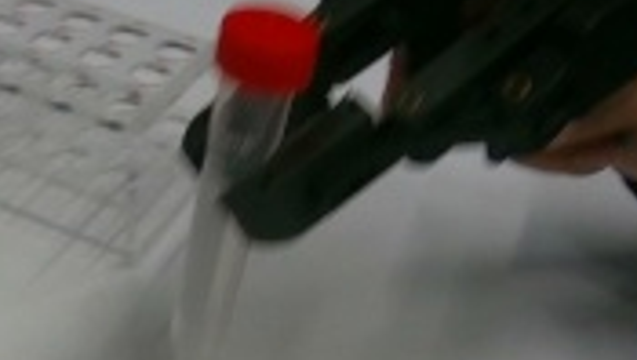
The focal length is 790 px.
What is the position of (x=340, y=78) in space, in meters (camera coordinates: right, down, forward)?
(0.005, -0.027, 0.222)

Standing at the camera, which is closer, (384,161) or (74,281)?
(384,161)

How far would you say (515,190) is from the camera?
43.5 cm

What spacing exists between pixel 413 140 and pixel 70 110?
6.45 inches

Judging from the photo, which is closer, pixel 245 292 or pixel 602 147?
pixel 602 147

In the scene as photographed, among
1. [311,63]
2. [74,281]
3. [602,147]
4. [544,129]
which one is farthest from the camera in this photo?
[74,281]

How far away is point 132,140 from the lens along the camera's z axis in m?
0.296

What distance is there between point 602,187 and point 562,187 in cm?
2.3

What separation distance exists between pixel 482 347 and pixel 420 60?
0.152 m

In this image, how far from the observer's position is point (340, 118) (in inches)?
7.23

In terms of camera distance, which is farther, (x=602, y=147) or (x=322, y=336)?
(x=322, y=336)

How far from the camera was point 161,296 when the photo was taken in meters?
0.321

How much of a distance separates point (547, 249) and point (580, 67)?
0.225m

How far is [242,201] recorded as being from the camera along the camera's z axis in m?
0.180

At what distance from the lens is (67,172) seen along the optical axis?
31.5cm

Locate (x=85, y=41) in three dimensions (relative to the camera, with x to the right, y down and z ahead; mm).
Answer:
(-100, -60, 336)

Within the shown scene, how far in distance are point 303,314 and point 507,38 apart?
0.171 meters

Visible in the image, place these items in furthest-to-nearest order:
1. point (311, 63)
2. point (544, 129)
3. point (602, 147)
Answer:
point (602, 147) > point (544, 129) > point (311, 63)

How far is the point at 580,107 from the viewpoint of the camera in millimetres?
198

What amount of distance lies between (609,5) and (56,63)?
214mm

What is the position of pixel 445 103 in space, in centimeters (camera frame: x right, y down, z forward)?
(2.7, -1.7, 18.6)

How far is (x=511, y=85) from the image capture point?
18.7 centimetres

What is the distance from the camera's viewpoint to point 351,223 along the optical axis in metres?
0.386
